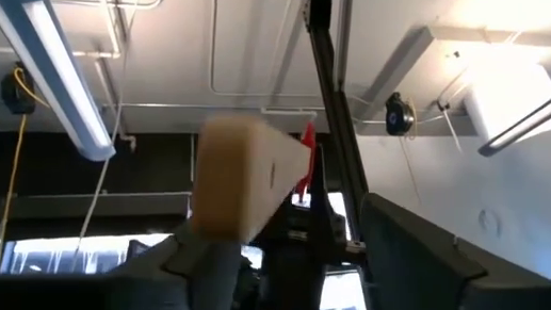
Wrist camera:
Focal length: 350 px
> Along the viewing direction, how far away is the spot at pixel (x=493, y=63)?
I'd say 255.0 cm.
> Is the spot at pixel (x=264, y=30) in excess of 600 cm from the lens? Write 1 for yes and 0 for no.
0
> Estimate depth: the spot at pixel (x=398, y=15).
217.2 cm from the camera.
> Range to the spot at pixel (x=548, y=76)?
Somewhere near 268.8 cm.
